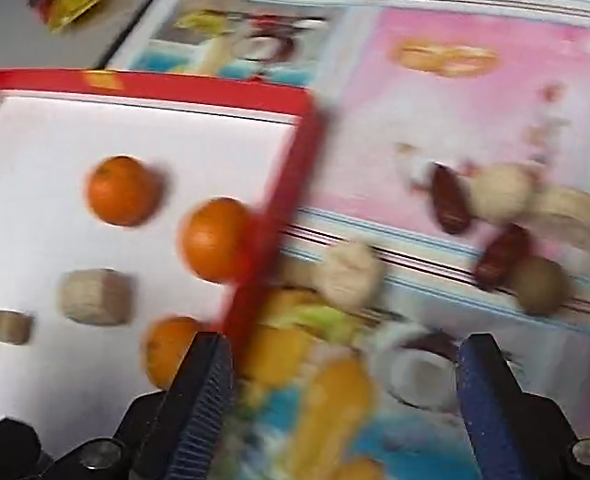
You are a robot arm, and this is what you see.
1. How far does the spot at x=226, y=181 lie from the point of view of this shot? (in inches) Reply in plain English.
10.8in or so.
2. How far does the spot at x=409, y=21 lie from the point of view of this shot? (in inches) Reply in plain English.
11.2in or so.
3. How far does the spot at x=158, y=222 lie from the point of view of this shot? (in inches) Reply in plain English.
10.9in or so.
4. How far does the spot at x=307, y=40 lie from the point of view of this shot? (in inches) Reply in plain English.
12.1in or so.
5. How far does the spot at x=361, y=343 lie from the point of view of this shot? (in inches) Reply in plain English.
8.7in or so.
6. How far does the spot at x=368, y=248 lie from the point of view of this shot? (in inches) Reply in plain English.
8.7in or so.
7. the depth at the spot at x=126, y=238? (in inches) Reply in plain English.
I'd estimate 11.0in.
